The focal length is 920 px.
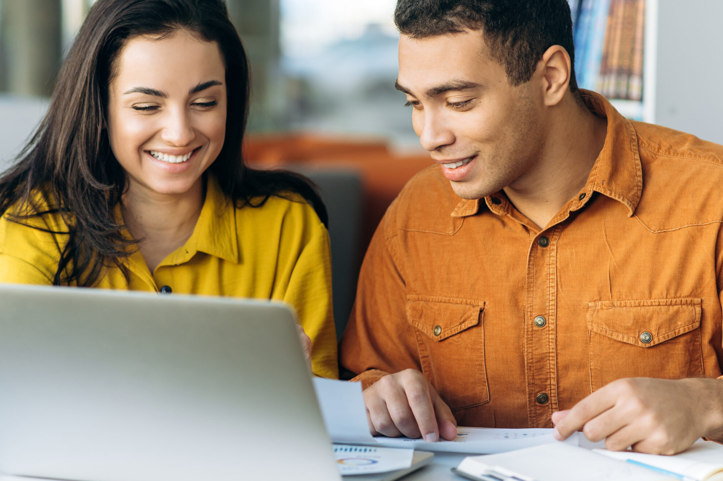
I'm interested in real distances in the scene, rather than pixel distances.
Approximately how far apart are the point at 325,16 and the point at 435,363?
7820 mm

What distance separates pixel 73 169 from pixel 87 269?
0.59ft

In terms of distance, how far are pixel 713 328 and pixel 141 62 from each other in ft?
3.16

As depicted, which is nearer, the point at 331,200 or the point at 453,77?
the point at 453,77

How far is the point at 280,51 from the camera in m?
9.09

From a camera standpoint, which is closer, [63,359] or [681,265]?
[63,359]

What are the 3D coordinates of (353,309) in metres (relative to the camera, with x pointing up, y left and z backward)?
(-0.12, 0.01, -1.56)

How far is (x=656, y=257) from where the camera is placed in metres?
1.35

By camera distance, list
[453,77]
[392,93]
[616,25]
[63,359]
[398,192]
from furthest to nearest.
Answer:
[392,93] > [398,192] > [616,25] > [453,77] > [63,359]

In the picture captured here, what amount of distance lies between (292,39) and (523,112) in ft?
26.0

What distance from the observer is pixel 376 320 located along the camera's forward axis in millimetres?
1528

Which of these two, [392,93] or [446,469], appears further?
[392,93]

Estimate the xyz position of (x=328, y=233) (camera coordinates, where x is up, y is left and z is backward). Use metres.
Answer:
(0.01, 0.06, -1.68)

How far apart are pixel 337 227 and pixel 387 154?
7.09 ft

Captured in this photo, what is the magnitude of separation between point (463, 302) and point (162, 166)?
0.53 m

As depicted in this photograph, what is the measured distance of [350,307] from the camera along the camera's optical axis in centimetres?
209

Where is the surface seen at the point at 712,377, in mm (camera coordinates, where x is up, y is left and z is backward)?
(-190, -486, -1277)

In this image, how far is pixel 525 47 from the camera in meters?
1.34

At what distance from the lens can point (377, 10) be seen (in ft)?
28.6

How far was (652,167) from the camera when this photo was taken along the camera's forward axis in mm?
1401

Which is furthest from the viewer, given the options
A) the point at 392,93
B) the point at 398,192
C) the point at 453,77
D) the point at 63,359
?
the point at 392,93

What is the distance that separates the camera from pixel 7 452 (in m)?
0.99

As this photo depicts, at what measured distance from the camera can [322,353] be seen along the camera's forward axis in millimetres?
1529
